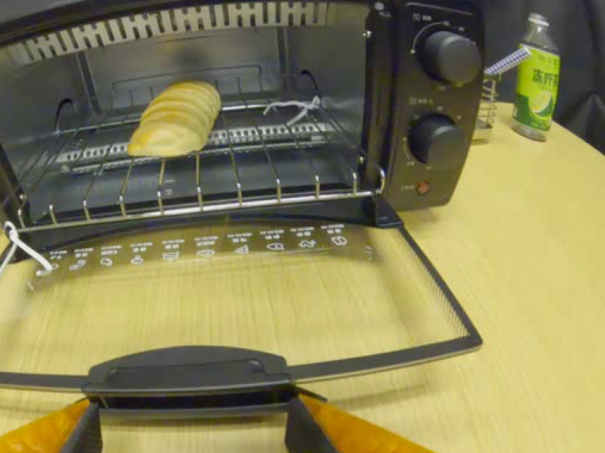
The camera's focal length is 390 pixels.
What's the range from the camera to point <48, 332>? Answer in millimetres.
183 mm, roughly.

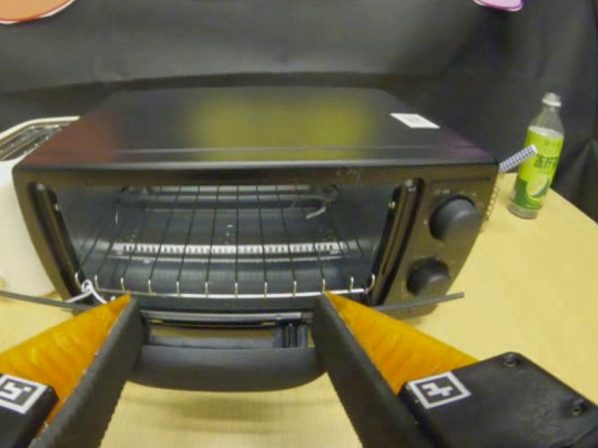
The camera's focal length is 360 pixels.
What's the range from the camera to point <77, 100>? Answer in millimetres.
511 mm, roughly.

